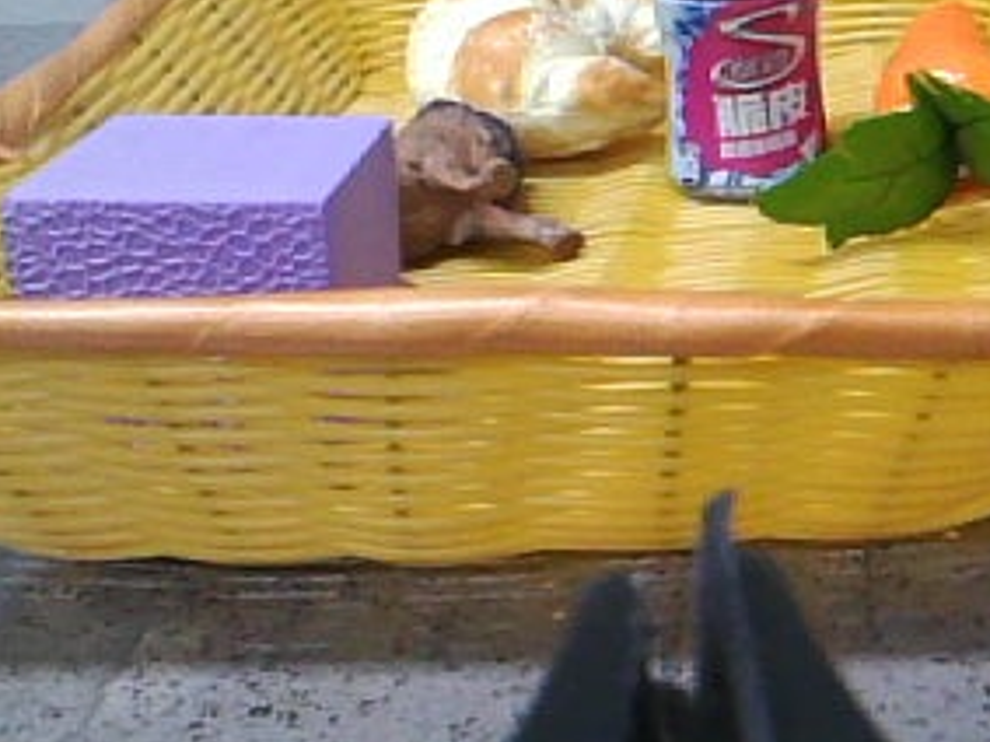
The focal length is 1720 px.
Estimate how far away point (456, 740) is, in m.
0.280
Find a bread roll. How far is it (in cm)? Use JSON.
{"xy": [543, 61], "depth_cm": 50.4}
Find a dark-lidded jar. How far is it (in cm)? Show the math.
Position in the image: (736, 43)
Opposite edges: (667, 48), (821, 45)
Span in pixels = √((821 - 667)² + (48 - 45)²) = 154 px
Physical span ≈ 4.3 cm
Distance = focal length · physical span / span in pixels = 1720 · 4.3 / 154 = 48.0 cm
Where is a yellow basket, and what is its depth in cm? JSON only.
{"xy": [495, 407], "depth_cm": 27.3}
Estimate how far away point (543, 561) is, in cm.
32.5
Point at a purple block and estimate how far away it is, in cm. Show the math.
Position in the image: (201, 201)
Opposite edges: (1, 208), (397, 208)
Span in pixels = 397 - 1 = 396 px
Physical span ≈ 7.5 cm
Distance = focal length · physical span / span in pixels = 1720 · 7.5 / 396 = 32.6 cm
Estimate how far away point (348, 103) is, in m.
0.583
